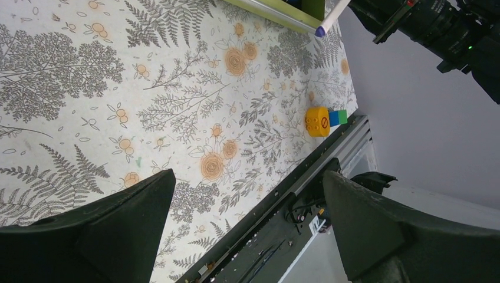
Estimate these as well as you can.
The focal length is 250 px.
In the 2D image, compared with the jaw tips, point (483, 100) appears higher.
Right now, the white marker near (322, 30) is 0.243 m from the gripper tips.
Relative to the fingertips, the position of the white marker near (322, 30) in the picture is higher.
